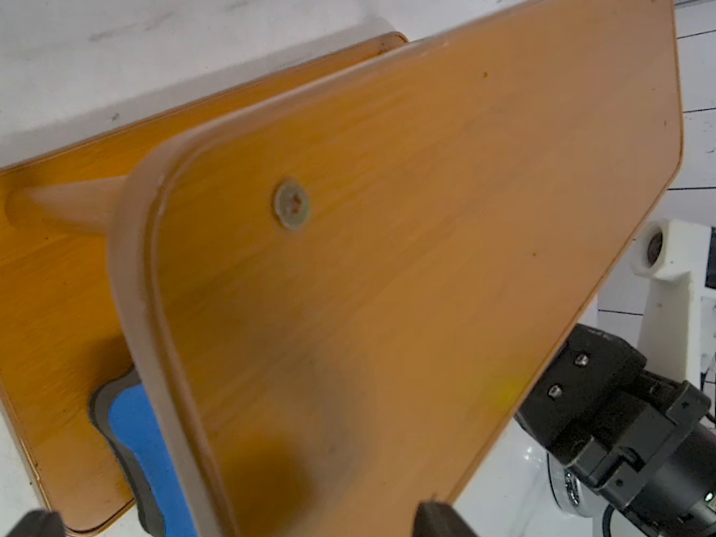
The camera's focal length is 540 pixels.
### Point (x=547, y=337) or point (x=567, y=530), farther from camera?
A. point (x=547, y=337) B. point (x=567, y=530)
B

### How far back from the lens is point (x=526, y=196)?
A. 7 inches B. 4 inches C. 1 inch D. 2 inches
A

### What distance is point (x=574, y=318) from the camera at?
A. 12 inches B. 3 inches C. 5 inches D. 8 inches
D

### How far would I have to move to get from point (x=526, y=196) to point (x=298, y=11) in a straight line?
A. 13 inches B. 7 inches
B

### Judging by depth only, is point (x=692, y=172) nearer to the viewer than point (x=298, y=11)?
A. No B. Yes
A

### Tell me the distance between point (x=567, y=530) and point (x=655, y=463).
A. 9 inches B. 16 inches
B

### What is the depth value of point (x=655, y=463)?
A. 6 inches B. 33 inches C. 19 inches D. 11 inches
D

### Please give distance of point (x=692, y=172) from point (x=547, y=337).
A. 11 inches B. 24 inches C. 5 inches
B

